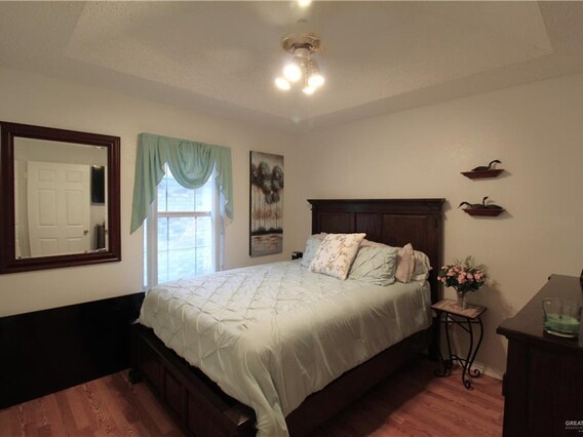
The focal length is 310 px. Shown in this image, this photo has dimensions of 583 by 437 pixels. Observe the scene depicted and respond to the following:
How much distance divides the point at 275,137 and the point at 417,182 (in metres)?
1.90

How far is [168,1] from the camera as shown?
1561 mm

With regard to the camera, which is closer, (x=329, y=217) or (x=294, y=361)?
(x=294, y=361)

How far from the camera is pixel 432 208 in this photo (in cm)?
298

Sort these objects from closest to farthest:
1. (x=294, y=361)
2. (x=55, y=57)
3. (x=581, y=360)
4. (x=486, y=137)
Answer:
(x=581, y=360) < (x=294, y=361) < (x=55, y=57) < (x=486, y=137)

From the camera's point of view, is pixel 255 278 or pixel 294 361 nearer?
pixel 294 361

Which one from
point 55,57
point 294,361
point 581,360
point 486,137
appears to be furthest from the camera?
point 486,137

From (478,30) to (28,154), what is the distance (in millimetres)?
3205

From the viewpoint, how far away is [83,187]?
263 cm

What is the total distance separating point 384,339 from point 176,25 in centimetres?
246

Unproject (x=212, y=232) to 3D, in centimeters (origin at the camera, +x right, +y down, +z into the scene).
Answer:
(-91, 16, 359)

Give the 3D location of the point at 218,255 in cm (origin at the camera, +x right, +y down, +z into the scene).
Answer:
(-85, 43, 359)

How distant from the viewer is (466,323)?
280cm

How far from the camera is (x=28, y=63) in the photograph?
2.24 metres

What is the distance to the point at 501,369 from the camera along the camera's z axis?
2.63 metres

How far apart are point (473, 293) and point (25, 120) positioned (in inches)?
156

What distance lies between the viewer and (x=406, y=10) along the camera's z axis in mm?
1602

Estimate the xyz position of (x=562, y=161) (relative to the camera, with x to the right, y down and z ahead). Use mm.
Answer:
(2077, -435, 2340)

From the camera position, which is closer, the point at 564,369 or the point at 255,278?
the point at 564,369

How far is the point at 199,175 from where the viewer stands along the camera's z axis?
3.30 m

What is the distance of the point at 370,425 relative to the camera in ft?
6.79

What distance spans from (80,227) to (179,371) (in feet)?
5.16

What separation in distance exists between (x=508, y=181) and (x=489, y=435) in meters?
1.90
